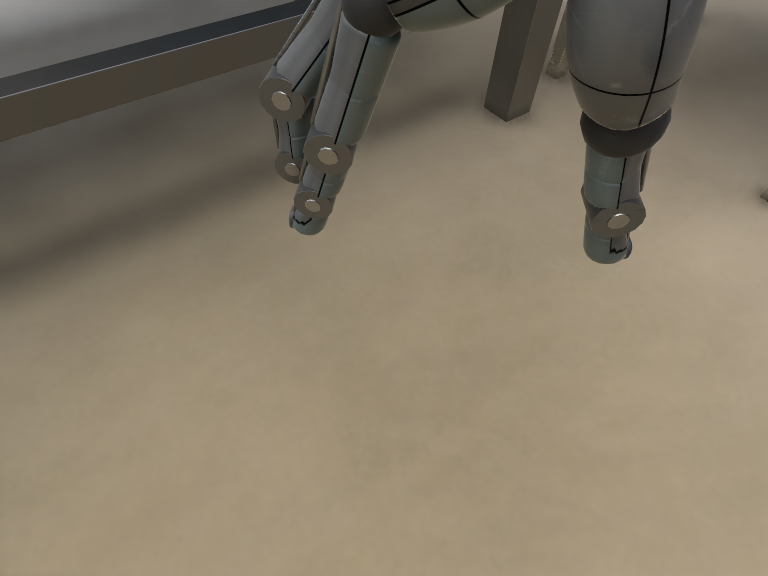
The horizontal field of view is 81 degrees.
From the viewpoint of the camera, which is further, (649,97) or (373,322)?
(373,322)

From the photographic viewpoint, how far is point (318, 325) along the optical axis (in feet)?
1.768

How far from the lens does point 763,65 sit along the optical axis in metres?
0.925

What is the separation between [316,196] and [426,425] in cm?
34.4

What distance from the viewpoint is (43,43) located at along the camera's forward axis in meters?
0.944

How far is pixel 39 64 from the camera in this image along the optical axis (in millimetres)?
893

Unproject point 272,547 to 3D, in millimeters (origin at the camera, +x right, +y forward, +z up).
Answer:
(-100, 400, -233)

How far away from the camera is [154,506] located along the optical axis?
16.50 inches

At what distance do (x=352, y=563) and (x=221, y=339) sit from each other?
279 millimetres

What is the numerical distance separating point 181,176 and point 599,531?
2.335 ft

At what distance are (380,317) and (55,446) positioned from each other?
14.31 inches

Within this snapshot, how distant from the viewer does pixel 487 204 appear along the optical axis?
2.191 feet

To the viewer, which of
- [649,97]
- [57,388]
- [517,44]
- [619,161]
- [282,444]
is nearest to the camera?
[649,97]

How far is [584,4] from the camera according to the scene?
11.2cm

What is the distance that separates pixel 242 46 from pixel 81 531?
48.8 cm

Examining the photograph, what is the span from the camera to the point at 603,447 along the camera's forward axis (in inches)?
17.97

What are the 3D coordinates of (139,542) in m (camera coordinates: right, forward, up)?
(-0.220, 0.401, -0.229)

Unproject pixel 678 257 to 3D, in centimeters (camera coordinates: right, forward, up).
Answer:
(40.3, 61.0, 4.2)

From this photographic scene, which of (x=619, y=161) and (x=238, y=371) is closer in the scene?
(x=619, y=161)

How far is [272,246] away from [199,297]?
117mm

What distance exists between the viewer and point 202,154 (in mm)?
730

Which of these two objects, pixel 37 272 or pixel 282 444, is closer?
pixel 282 444

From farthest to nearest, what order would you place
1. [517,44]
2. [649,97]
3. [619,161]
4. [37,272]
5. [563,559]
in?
1. [517,44]
2. [37,272]
3. [563,559]
4. [619,161]
5. [649,97]
